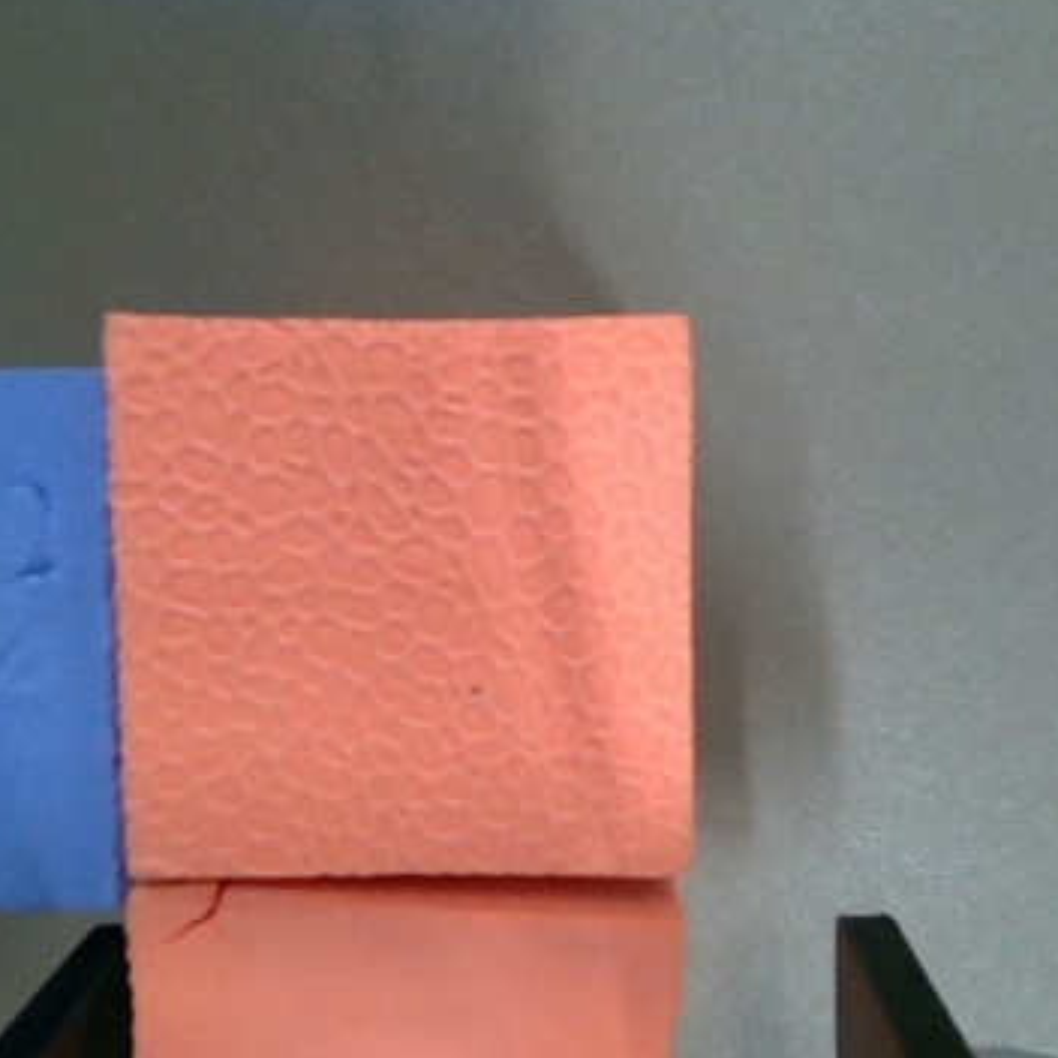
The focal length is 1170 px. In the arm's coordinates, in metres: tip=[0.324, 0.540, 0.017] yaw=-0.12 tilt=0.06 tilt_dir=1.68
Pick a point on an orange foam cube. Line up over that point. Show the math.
Orange foam cube: pixel (392, 599)
Spot straight below the gripper: (498, 939)
Gap right in the image: about -0.007 m
Gap up in the image: about 0.053 m
Image right, in the arm's axes = (cos(yaw), sin(yaw)) = (cos(-0.12), sin(-0.12)) = (0.993, -0.120)
Image up, in the arm's axes = (-sin(yaw), cos(yaw)) = (0.120, 0.993)
Move = gap right * image right + gap up * image up = -0.007 * (0.993, -0.120) + 0.053 * (0.120, 0.993) = (-0.001, 0.053) m
Target = tip + move = (0.324, 0.540) + (-0.001, 0.053) = (0.323, 0.593) m
Length of the move = sqrt((-0.001)^2 + 0.053^2) = 0.053 m
Lined up before the move (within 0.02 m)? 0.053 >= 0.02, so no
